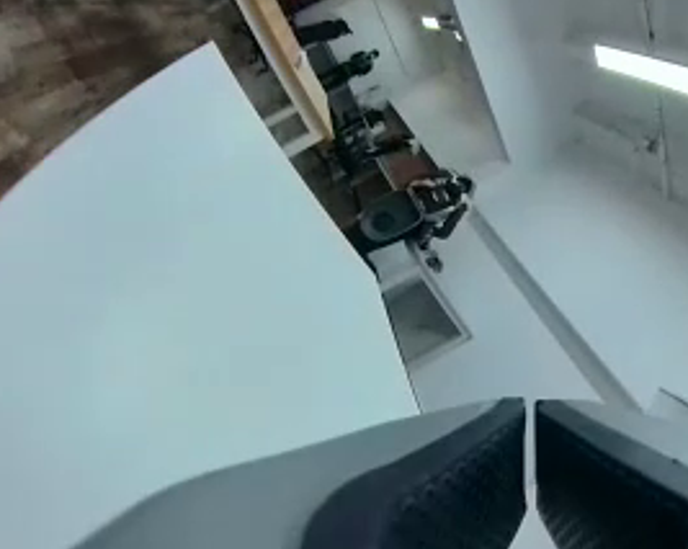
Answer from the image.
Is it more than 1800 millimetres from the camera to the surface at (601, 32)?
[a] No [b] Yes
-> b
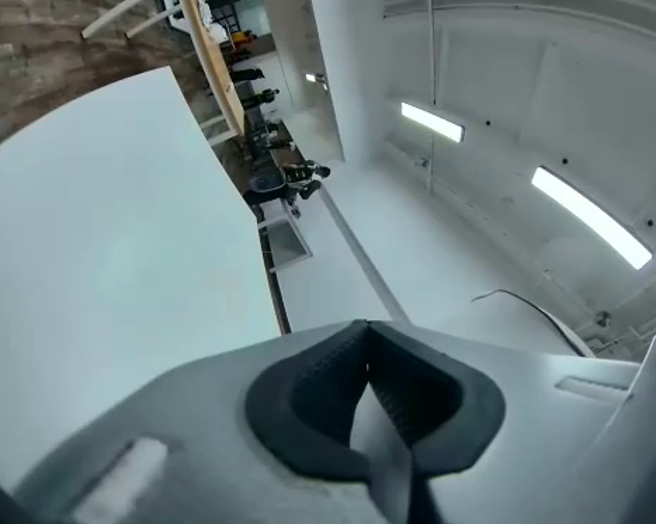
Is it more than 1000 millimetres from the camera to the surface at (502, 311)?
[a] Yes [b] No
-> a
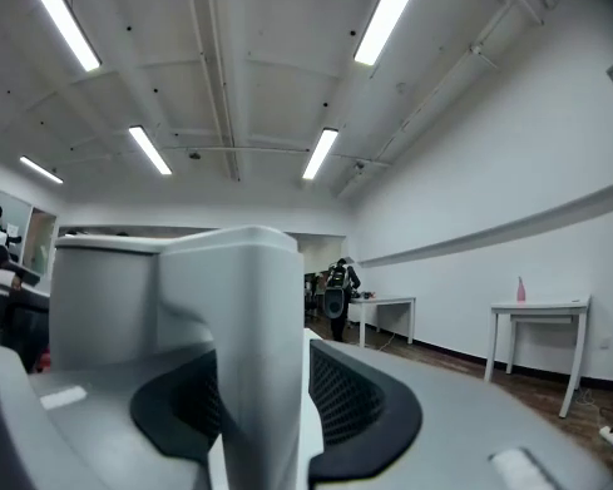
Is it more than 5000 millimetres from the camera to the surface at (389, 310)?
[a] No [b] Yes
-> a
